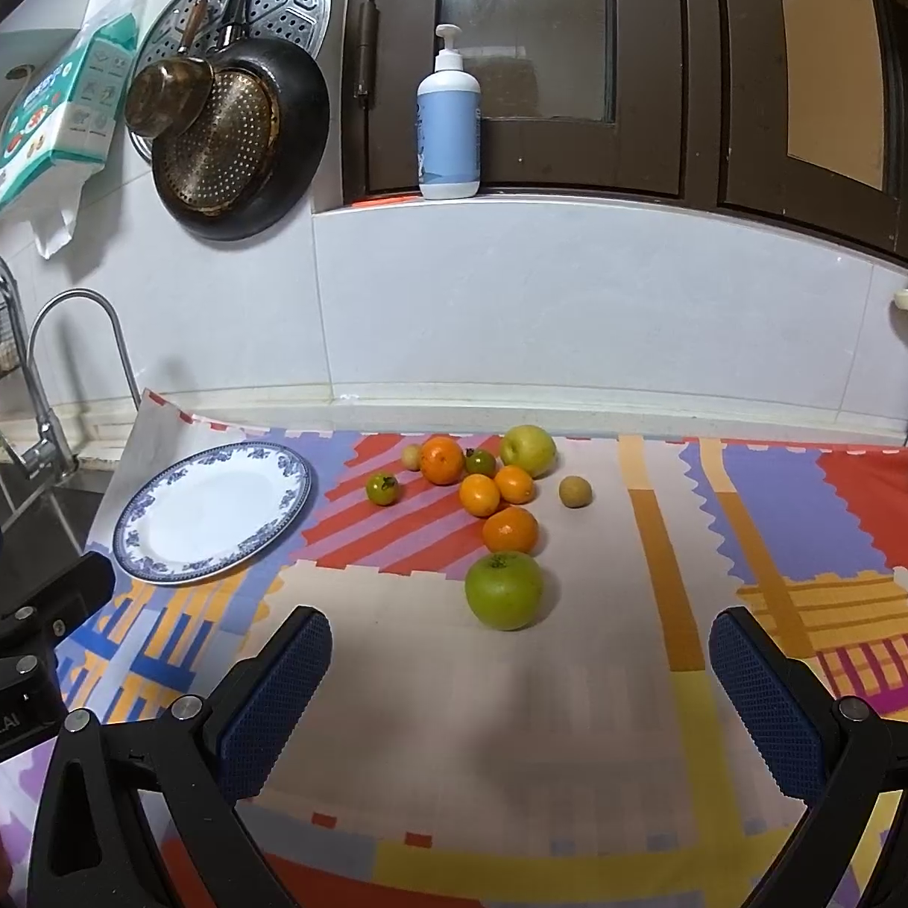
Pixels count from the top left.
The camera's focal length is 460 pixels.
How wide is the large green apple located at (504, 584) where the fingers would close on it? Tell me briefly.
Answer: Just about 0.046 meters.
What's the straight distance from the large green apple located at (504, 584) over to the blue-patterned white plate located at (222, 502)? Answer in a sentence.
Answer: They're about 0.303 meters apart.
